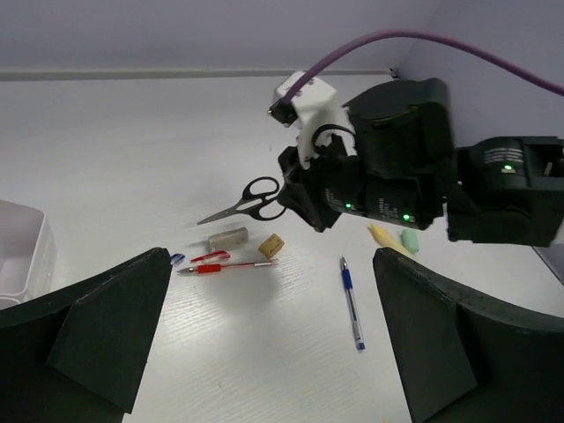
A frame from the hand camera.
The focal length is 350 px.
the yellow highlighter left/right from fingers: Right 17.1 cm
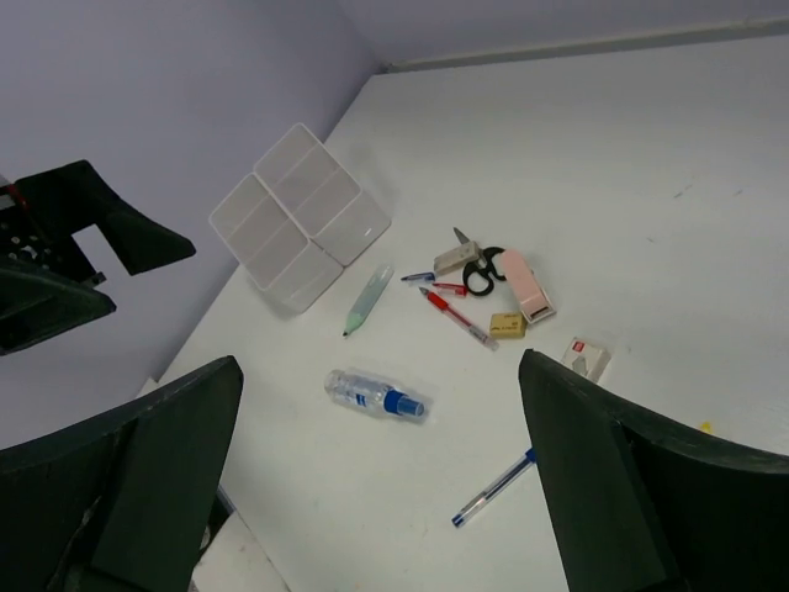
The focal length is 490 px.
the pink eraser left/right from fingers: Right 13.1 cm
